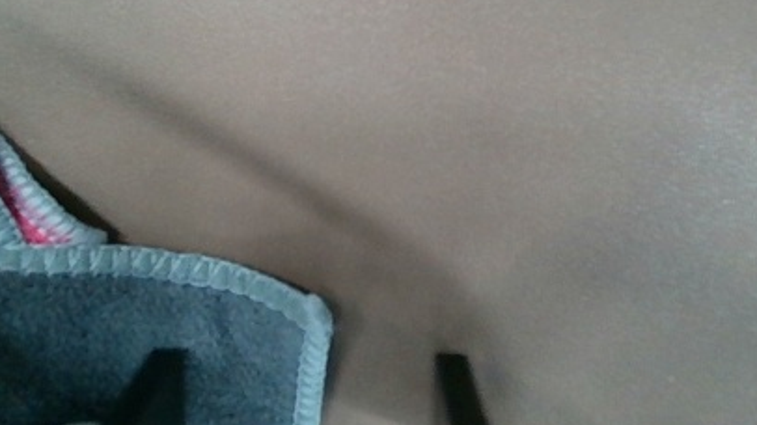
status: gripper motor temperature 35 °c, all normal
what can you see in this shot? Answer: a dark grey-blue fabric piece with a stitched edge, a bit of pink fabric beside it, and two dark gripper tips at the bottom.
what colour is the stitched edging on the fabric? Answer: light grey-blue
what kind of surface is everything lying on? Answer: a plain, smooth brownish-grey surface
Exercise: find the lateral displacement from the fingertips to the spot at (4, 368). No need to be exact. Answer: 5 centimeters to the left
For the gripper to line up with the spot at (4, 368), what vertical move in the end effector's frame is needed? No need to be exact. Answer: 2 centimeters up
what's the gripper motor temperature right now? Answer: the gripper motor is at 35 °c.
